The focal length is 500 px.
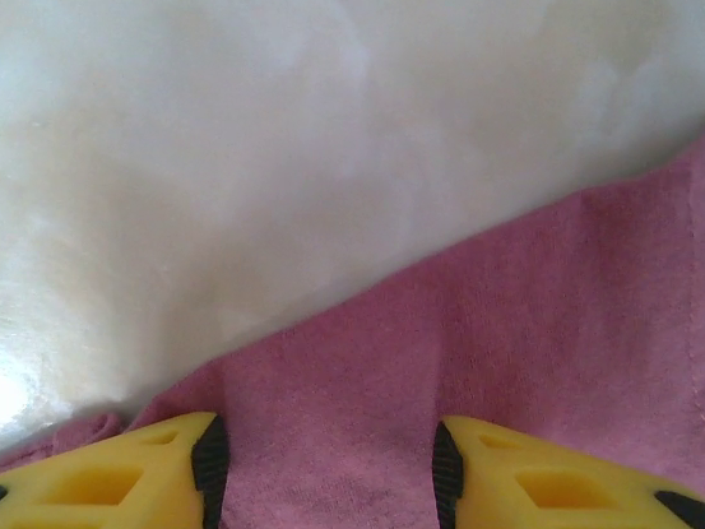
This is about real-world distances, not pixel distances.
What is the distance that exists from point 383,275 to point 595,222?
0.040 meters

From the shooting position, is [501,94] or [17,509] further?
[501,94]

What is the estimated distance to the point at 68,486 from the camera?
6.6 centimetres

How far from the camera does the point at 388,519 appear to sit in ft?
0.337

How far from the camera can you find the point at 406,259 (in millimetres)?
90

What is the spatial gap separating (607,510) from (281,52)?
0.079 m

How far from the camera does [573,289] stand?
95 millimetres

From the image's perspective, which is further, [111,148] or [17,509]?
[111,148]

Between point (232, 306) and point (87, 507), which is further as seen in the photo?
point (232, 306)

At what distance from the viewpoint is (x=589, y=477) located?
0.233 ft

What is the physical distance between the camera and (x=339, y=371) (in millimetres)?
94

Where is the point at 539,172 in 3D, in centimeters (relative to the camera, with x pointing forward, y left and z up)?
(8.9, -3.3, 1.6)

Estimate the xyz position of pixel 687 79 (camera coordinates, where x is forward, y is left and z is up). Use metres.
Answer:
(0.088, -0.058, 0.032)

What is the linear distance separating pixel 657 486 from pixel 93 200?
0.094 metres

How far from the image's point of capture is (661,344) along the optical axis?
10.0 cm

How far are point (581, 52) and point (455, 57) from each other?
0.022m

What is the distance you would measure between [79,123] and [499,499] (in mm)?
83

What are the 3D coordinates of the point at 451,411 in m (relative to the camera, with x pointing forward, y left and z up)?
(0.098, -0.019, -0.028)

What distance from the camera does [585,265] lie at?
3.71 inches

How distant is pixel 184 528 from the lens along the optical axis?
0.232ft

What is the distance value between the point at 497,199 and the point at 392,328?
0.030 m
